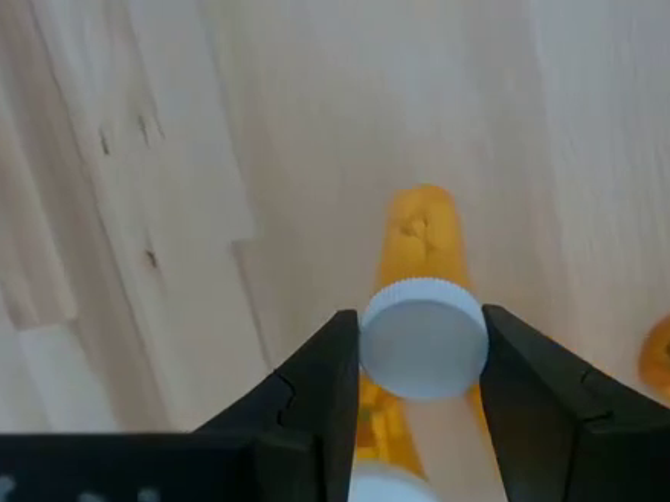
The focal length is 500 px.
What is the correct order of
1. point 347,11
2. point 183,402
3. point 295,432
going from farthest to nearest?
point 183,402, point 347,11, point 295,432

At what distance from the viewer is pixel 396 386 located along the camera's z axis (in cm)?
9.9

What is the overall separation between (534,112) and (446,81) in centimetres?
3.3

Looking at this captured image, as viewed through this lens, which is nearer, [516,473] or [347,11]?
[516,473]

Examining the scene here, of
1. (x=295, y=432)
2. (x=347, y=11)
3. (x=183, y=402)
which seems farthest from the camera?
(x=183, y=402)

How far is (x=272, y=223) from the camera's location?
0.324 metres

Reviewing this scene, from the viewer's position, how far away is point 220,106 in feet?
1.016

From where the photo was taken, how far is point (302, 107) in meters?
0.167

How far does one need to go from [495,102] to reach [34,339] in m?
0.330

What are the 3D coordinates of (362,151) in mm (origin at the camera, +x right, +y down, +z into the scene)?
(10, -34, 170)

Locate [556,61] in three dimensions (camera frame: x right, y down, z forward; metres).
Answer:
(0.075, -0.064, 0.163)

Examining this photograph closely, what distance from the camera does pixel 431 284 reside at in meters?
0.092

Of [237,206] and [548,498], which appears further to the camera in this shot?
[237,206]

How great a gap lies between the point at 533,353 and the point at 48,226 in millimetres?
330

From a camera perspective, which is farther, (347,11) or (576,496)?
(347,11)

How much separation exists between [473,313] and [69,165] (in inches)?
12.00

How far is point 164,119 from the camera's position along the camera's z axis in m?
0.312

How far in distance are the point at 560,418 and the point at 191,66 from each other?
299mm

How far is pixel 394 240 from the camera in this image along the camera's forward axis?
5.49 inches

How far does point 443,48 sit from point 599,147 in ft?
0.213

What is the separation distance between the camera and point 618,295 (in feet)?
0.588

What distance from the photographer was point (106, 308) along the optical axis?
1.108 feet

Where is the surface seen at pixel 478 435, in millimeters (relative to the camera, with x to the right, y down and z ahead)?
(56, 72, 192)
